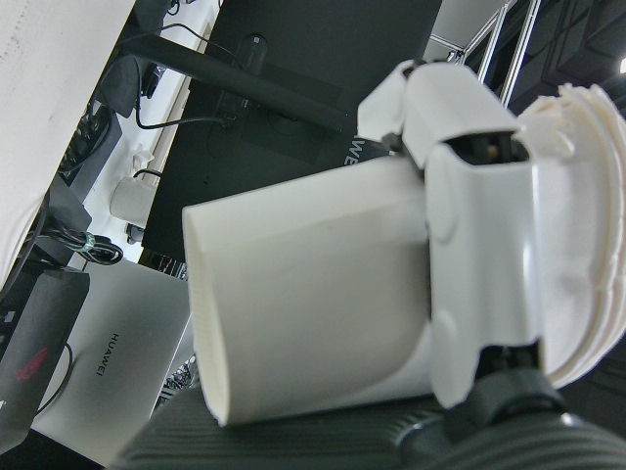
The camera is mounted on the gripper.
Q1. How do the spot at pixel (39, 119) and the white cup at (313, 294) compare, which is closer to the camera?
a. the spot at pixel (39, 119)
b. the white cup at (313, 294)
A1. b

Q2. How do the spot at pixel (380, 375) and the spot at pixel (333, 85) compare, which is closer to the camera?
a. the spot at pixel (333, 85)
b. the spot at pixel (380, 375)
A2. b

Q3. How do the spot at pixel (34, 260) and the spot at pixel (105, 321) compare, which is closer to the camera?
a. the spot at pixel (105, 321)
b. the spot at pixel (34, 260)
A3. b

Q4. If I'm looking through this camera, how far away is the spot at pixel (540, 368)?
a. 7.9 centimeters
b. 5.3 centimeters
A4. a

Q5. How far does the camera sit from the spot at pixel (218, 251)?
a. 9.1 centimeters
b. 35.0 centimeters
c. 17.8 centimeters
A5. a

